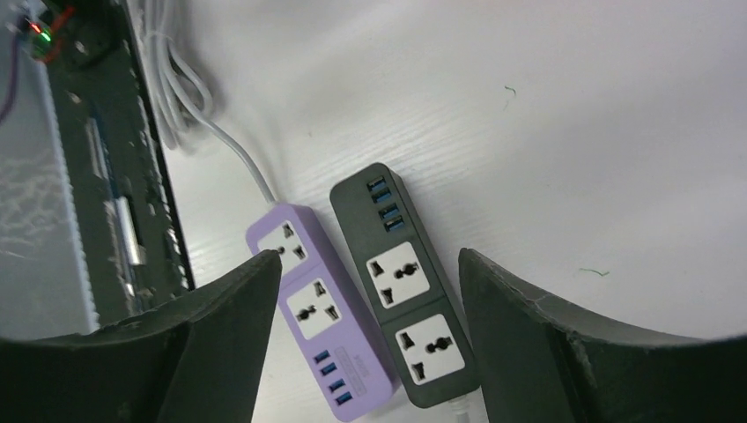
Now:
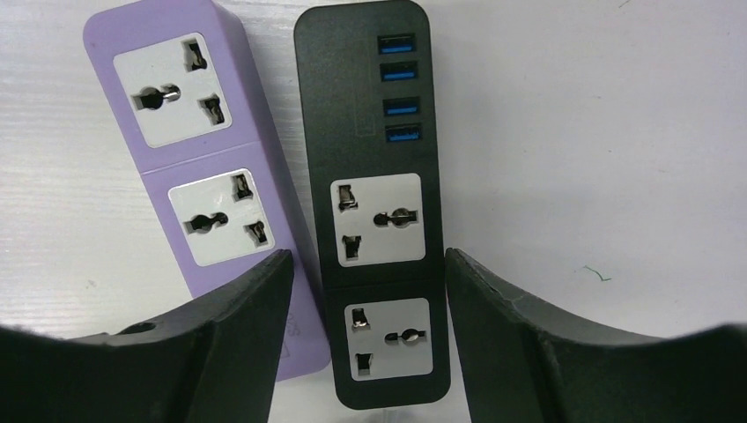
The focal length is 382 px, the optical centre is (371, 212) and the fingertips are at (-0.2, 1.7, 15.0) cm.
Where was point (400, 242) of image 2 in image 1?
[413, 283]
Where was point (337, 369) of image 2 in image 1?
[405, 381]
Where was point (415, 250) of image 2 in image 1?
[423, 285]
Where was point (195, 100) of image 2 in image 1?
[291, 251]
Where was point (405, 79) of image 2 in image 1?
[386, 197]
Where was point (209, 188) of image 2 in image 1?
[304, 293]
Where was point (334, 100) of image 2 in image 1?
[355, 222]
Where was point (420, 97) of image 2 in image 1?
[395, 202]
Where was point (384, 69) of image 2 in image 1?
[374, 197]
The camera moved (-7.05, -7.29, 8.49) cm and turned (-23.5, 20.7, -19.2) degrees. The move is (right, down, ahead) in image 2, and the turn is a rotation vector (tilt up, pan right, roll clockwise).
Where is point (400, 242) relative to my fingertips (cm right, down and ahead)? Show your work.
Same point in image 1: (413, 283)
Lens distortion: small
With the camera's turn undone = (413, 283) rotated by (23.5, -20.7, 19.2) degrees = (274, 111)
Parallax in y = 111 - 242 = -131 px
Pixels from centre = 111 - 212 = -101 px
Depth = (focal length * move down - pixels from centre * move ahead) / parallax = (382 * (-7.29) - (-101) * 8.49) / (-131) = (-2784.78 - (-857.49)) / (-131) = -1927.29 / (-131) = 14.7 cm
Right of the camera = (x - centre x) * depth / focal length = (400 - 371) * 14.7 / 382 = 1.1 cm
Down from the camera = (y - centre y) * depth / focal length = (242 - 212) * 14.7 / 382 = 1.2 cm
Offset = (right, down, depth) - fingertips = (1.1, 1.2, 14.7) - (-0.2, 1.7, 15.0) = (1.3, -0.5, -0.3) cm
Between the fingers? yes
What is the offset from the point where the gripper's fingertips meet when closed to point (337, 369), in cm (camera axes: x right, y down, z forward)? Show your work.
Same point in image 1: (405, 381)
Lens distortion: small
With the camera's turn undone = (405, 381) rotated by (23.5, -20.7, 19.2) degrees = (237, 198)
Parallax in y = 198 - 369 = -171 px
Pixels from centre = 198 - 212 = -14 px
Depth = (focal length * move down - pixels from centre * move ahead) / parallax = (382 * (-7.29) - (-14) * 8.49) / (-171) = (-2784.78 - (-118.86)) / (-171) = -2665.92 / (-171) = 15.6 cm
Right of the camera = (x - centre x) * depth / focal length = (337 - 371) * 15.6 / 382 = -1.4 cm
Down from the camera = (y - centre y) * depth / focal length = (369 - 212) * 15.6 / 382 = 6.4 cm
Offset = (right, down, depth) - fingertips = (-1.4, 6.4, 15.6) - (-0.2, 1.7, 15.0) = (-1.2, 4.7, 0.6) cm
Between the fingers? no
